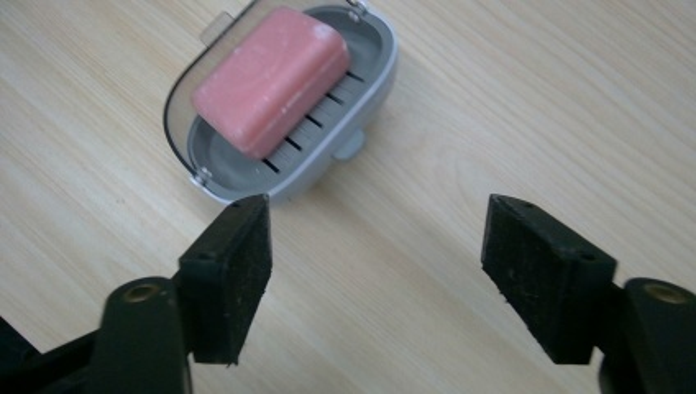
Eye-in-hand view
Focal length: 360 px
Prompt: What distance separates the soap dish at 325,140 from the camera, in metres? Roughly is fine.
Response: Maybe 0.18 m.

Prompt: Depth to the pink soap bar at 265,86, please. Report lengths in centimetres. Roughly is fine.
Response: Approximately 18 cm.

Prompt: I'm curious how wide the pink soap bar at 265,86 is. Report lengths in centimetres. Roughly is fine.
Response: 5 cm wide.

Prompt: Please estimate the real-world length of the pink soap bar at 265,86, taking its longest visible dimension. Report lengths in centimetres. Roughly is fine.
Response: Around 8 cm, longest side.

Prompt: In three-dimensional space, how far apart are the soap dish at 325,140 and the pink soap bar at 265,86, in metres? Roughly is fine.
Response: Roughly 0.04 m in a straight line.

